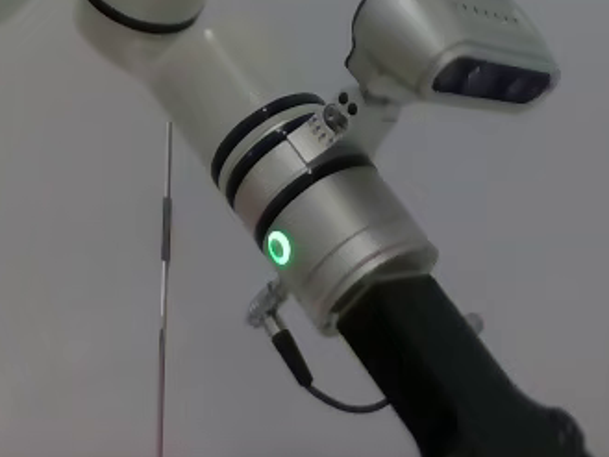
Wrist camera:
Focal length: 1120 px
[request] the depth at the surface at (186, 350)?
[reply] 78.5 centimeters
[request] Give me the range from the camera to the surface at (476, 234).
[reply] 77.7 centimeters
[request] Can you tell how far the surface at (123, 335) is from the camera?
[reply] 78.2 centimeters
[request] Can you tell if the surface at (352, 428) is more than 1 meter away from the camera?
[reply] no
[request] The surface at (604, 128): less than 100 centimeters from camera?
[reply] yes
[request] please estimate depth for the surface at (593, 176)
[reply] 78.4 centimeters
